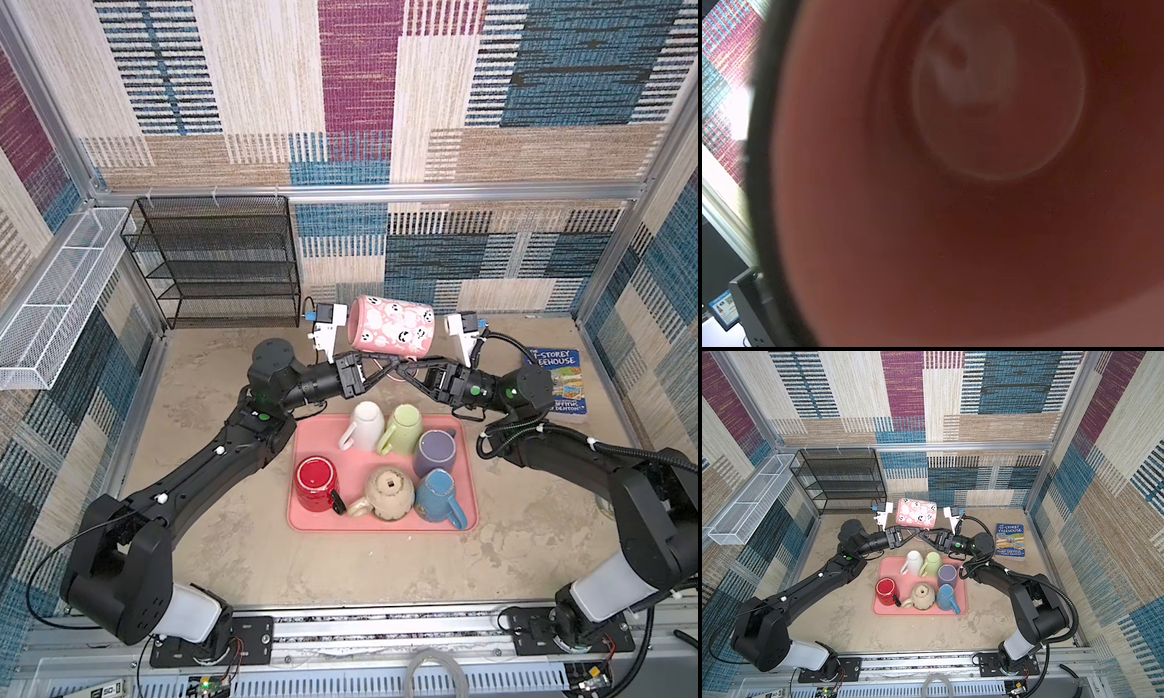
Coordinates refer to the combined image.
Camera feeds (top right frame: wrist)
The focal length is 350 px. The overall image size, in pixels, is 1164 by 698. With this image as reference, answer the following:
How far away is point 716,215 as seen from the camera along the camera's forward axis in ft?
2.750

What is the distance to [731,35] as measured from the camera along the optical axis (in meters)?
0.796

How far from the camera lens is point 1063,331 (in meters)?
0.061

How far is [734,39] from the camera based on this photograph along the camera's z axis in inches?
31.35

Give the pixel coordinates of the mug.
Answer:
(1150, 284)
